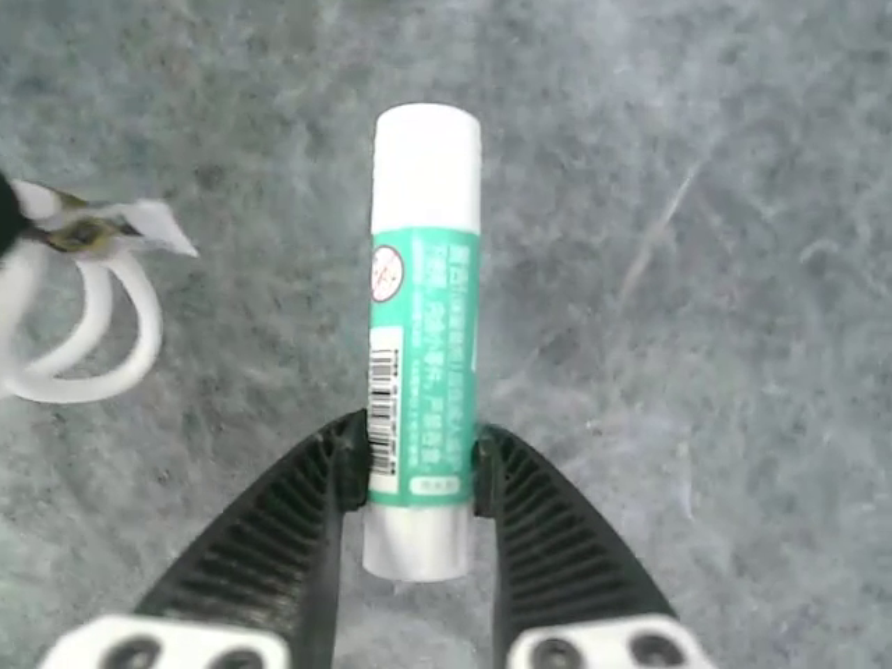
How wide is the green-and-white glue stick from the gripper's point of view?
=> 2 cm
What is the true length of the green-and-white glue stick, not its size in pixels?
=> 9 cm
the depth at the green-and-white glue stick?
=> 12 cm
